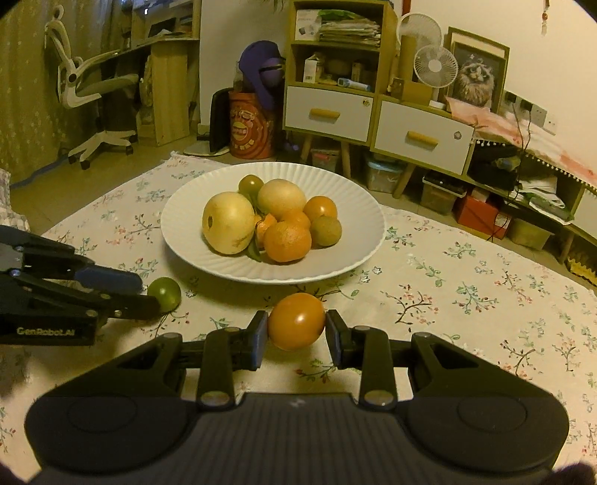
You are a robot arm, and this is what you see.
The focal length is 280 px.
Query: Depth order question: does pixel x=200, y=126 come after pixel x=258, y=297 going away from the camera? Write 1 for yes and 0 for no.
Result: 1
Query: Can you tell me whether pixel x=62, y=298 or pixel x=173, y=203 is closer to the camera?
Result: Pixel x=62, y=298.
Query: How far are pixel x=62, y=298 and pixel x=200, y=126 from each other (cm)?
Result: 184.1 cm.
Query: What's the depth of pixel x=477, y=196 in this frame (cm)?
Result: 92.0 cm.
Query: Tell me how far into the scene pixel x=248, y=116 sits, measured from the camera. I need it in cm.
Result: 121.3 cm.
